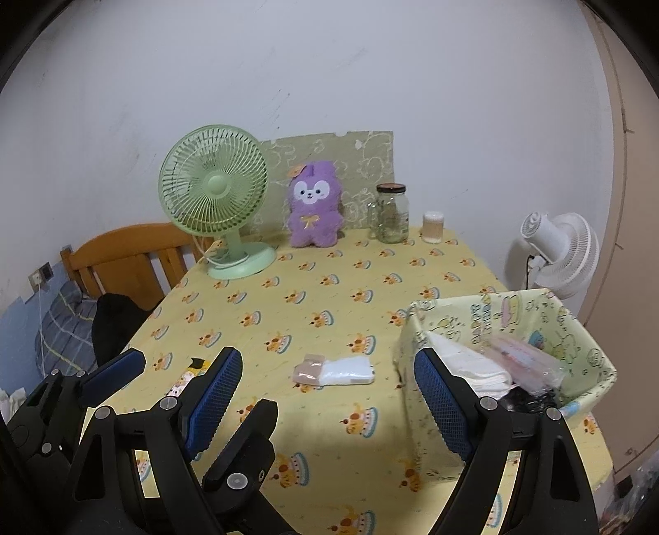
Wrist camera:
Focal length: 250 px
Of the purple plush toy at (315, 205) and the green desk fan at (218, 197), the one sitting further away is the purple plush toy.
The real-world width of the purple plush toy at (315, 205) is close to 0.125 metres.
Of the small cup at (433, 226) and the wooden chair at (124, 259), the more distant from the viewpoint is the wooden chair.
